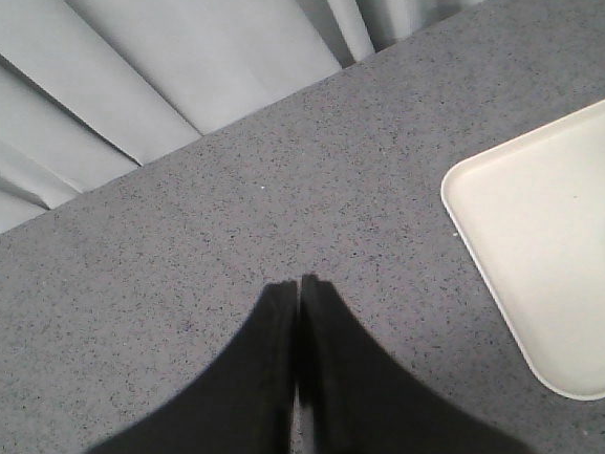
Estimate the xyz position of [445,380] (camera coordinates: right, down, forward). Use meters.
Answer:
(0.110, 0.118, 0.409)

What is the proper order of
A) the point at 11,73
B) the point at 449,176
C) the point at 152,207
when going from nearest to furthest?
the point at 449,176
the point at 11,73
the point at 152,207

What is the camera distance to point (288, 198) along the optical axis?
1.779 ft

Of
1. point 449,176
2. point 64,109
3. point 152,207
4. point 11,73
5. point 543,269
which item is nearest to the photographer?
point 543,269

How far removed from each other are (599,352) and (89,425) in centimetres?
44.2

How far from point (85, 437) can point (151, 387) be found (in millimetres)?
76

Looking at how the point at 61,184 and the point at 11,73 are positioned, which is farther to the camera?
the point at 61,184

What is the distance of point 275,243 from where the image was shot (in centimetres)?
52.2

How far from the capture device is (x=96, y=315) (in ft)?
1.84

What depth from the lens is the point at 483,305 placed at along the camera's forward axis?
0.42 metres

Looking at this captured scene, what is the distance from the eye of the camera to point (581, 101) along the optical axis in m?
0.47

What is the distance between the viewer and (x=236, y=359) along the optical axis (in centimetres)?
7.9

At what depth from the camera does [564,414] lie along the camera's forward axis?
37.1 cm

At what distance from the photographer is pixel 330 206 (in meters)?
0.52

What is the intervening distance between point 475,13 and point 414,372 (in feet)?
1.30

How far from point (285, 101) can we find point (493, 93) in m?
0.23

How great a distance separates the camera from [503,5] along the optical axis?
0.56 metres

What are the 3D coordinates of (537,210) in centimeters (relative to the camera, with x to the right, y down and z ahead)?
(19.8, -1.5, 44.2)

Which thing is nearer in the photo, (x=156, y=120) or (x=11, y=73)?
(x=11, y=73)

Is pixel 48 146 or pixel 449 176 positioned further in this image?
pixel 48 146

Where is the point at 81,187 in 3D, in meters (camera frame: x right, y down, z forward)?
(-0.277, -0.050, 0.645)

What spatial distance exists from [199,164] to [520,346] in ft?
1.29

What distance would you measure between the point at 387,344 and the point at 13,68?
17.55 inches
